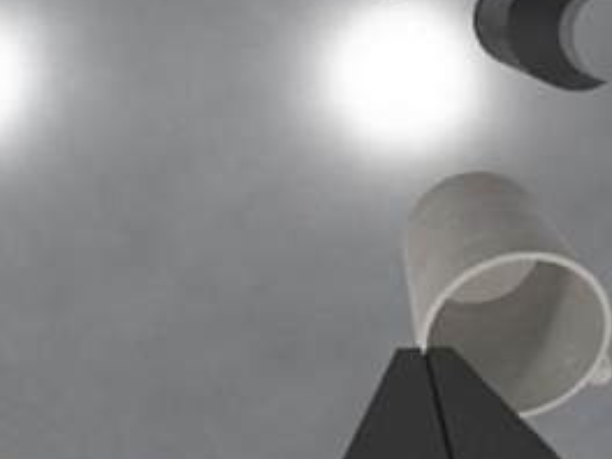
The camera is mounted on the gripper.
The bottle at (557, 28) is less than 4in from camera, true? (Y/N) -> N
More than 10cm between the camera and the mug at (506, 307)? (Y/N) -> Y
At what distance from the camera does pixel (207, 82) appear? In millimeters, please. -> roughly 286mm
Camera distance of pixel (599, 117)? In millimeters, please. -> roughly 270mm
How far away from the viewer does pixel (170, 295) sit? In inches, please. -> roughly 13.2in
